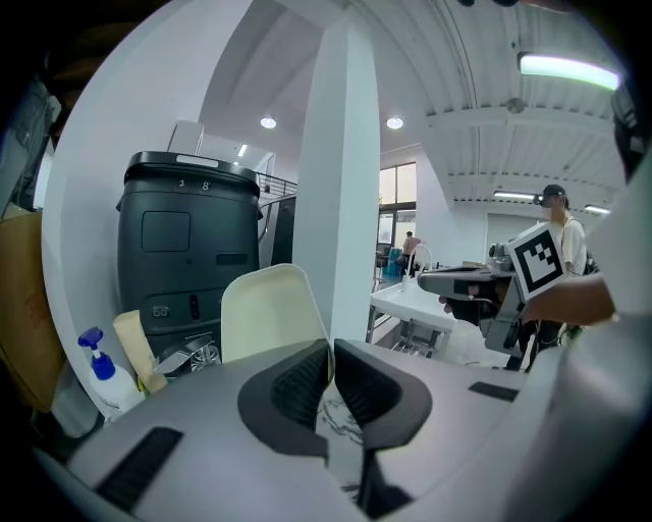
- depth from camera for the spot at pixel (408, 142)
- 4015 mm.
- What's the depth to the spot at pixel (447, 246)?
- 3951 mm.
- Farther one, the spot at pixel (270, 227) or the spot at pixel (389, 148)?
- The spot at pixel (389, 148).
